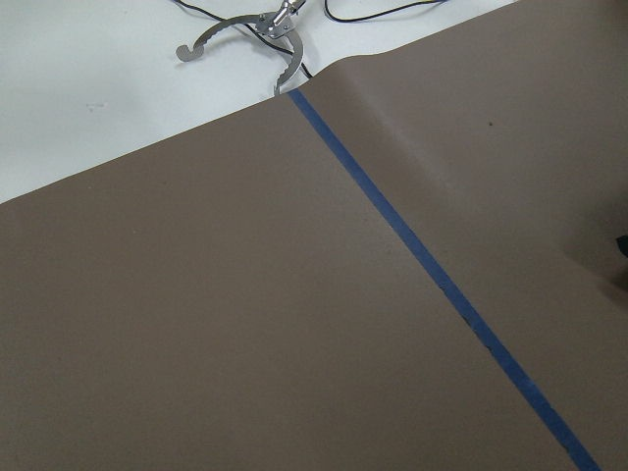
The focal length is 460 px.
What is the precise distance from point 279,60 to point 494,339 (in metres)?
0.44

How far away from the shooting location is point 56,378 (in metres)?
0.27

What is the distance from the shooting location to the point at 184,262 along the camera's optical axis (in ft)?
1.02

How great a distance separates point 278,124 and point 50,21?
18.09 inches

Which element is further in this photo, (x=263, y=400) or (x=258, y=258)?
(x=258, y=258)

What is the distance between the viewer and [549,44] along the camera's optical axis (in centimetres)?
42.2

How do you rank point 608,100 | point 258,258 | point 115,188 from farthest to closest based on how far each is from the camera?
point 608,100, point 115,188, point 258,258

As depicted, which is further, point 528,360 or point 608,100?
point 608,100

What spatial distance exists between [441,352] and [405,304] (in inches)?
1.42

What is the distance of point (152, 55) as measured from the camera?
1.905ft

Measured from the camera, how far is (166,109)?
0.53 m

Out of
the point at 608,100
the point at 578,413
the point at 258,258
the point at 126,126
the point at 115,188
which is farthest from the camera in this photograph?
the point at 126,126

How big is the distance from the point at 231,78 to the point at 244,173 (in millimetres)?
260

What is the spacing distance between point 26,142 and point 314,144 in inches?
13.98

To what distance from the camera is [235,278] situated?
0.30 m

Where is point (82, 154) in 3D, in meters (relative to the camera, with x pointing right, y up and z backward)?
(-0.253, 0.092, -0.499)

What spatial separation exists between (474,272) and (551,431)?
10.2cm

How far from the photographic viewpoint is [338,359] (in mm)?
276

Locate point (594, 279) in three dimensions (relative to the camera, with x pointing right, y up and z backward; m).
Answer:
(0.184, -0.027, -0.299)

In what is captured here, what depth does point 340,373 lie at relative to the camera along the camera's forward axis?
27.1cm

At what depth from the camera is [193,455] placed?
25.1 centimetres

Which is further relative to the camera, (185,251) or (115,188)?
(115,188)

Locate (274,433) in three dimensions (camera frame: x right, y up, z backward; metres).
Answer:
(-0.023, -0.109, -0.256)
